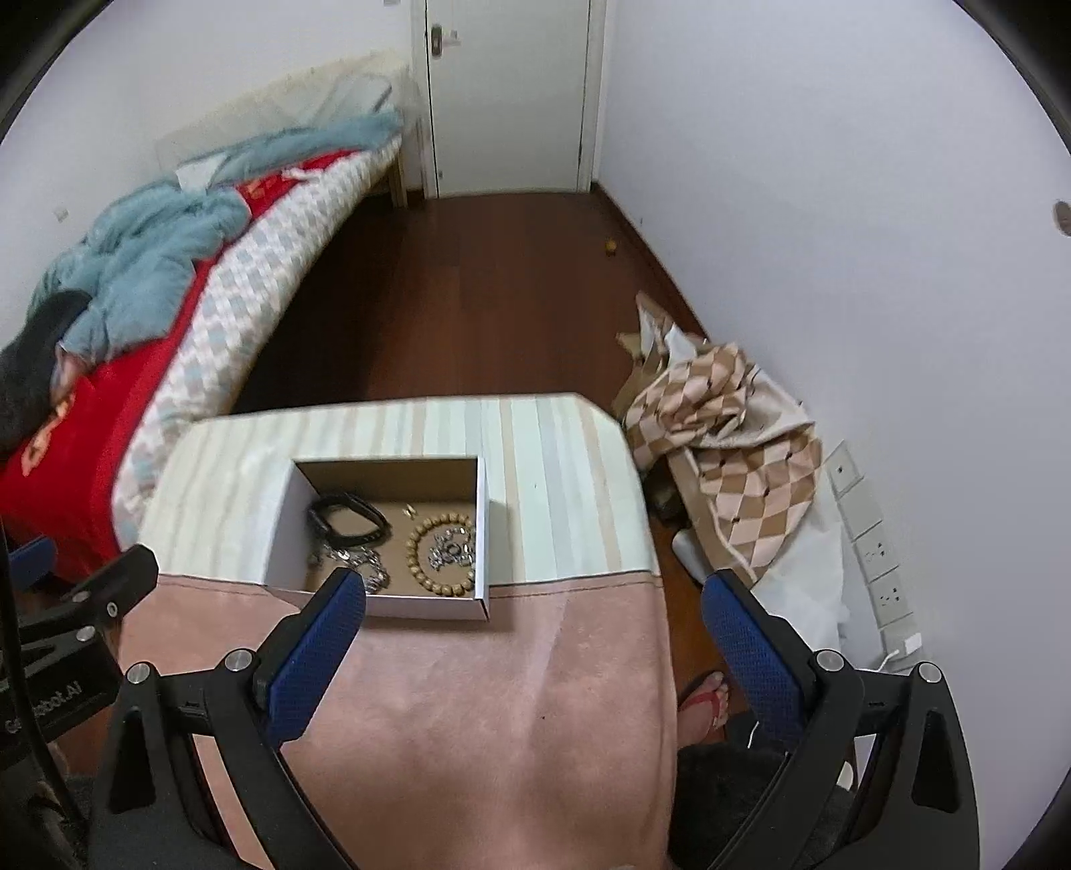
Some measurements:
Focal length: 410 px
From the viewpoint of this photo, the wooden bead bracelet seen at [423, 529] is 36 cm away.
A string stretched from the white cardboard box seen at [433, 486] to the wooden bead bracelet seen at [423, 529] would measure 4 cm.
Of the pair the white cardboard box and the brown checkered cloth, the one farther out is the brown checkered cloth.
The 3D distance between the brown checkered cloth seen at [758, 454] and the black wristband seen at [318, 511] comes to 71 cm.
